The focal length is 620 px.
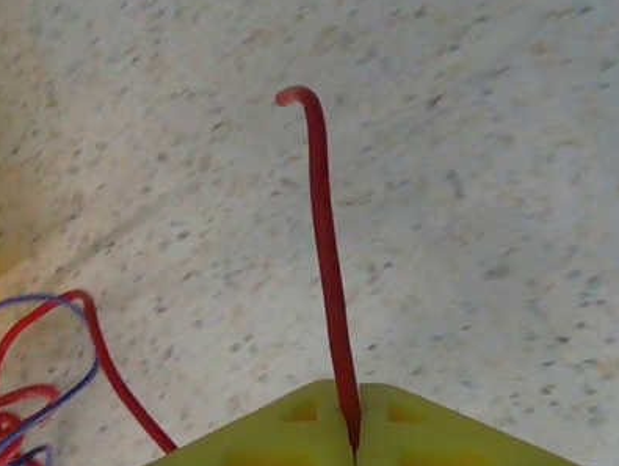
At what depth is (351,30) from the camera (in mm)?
172

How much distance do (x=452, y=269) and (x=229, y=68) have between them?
8.7 cm

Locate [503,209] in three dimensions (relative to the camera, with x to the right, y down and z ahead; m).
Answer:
(0.051, -0.006, 0.159)

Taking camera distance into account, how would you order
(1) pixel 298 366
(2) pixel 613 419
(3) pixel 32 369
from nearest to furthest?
(2) pixel 613 419 → (1) pixel 298 366 → (3) pixel 32 369

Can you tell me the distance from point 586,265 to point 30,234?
0.538 ft

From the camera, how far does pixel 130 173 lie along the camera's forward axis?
0.19 m

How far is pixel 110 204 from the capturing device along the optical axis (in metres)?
0.19

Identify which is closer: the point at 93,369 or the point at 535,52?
the point at 535,52

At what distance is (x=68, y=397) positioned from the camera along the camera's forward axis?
18.9 centimetres

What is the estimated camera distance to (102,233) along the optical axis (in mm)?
190

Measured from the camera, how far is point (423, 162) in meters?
0.17

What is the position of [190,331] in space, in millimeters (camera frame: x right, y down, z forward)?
(-34, 28, 182)

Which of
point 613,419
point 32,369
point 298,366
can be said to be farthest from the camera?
point 32,369

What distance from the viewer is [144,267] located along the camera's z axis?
0.19 meters

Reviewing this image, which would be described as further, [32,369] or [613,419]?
[32,369]

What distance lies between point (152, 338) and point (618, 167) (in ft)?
0.45

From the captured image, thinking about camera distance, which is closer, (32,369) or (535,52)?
(535,52)

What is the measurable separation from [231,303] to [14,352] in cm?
7.3

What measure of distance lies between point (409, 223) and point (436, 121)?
0.03 metres

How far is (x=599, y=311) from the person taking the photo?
152 mm

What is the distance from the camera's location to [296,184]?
0.573ft

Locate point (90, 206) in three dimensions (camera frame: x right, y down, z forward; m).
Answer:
(-0.067, -0.008, 0.192)

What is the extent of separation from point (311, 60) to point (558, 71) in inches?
2.71
